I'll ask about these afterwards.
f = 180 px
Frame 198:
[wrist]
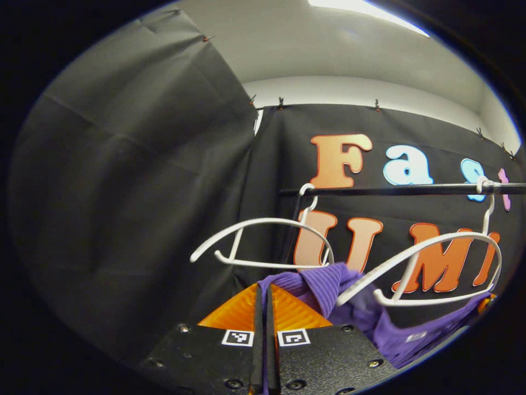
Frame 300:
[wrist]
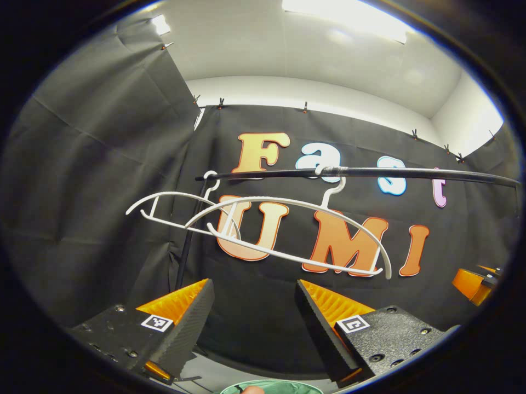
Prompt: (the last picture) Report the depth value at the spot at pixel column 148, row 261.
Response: about 70.9 centimeters

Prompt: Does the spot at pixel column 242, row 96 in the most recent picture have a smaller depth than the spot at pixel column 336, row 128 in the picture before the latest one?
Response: no

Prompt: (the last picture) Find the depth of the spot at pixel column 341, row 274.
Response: about 65.3 centimeters

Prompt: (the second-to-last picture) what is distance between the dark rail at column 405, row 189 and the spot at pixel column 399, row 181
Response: about 47.5 centimeters

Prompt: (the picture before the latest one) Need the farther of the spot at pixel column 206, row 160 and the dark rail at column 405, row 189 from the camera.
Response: the spot at pixel column 206, row 160

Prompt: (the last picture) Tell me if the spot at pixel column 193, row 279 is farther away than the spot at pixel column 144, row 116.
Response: yes

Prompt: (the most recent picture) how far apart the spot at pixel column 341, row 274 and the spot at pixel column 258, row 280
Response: about 37.8 centimeters

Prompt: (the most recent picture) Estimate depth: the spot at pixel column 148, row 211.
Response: about 70.9 centimeters

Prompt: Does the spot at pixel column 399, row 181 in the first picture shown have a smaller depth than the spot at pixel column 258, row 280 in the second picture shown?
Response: yes

